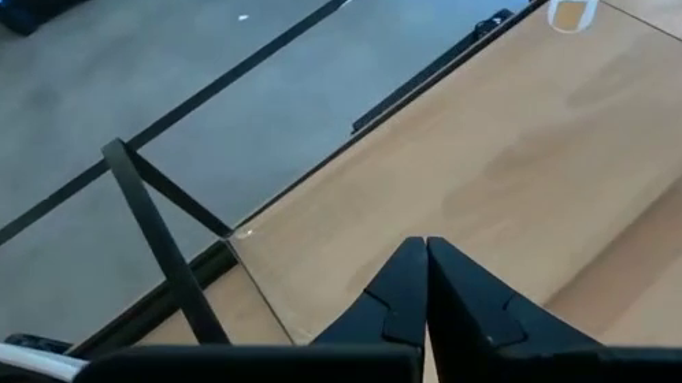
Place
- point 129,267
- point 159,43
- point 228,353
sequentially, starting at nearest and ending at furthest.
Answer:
1. point 228,353
2. point 129,267
3. point 159,43

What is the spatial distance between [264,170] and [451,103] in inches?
47.55

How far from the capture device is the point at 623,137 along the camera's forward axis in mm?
324

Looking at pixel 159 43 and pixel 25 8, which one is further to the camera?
pixel 25 8

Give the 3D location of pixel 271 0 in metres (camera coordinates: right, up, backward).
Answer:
(-0.311, 0.871, -2.041)

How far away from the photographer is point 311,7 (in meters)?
1.943

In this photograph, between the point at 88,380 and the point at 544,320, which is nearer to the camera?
the point at 88,380

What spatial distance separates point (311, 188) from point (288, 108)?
1330mm

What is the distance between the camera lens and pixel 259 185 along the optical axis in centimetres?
151.0

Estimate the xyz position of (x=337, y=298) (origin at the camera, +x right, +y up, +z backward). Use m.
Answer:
(-0.002, -0.078, -0.323)

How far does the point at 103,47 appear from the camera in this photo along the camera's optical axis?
216.2 centimetres

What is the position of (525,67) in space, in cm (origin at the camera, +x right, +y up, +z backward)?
(16.4, 11.1, -38.0)

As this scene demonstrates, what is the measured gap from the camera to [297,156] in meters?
1.530

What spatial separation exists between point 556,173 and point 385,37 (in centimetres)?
152.3

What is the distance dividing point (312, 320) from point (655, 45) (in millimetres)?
367

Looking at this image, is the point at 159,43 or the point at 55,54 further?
the point at 55,54

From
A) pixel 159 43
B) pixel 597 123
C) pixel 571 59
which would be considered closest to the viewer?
pixel 597 123

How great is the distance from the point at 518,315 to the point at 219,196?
1.527 m

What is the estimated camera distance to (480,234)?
12.53 inches

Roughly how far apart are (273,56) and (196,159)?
533mm

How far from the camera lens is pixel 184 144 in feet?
5.588

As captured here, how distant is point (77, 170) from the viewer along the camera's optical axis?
69.70 inches

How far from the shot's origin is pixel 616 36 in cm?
37.2
